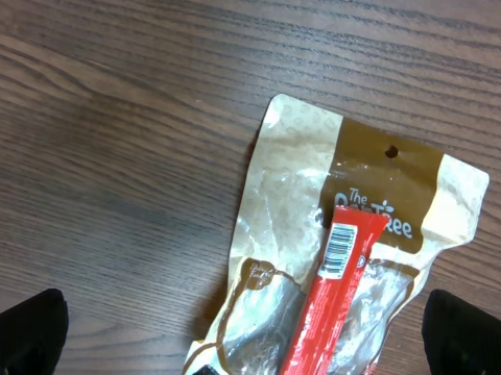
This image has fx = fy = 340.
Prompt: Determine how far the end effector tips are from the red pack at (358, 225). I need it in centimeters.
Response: 11.2 cm.

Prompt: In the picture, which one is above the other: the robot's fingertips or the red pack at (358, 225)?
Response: The red pack at (358, 225).

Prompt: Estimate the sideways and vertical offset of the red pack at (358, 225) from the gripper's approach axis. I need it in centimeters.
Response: Right by 6.5 cm / down by 2.7 cm.

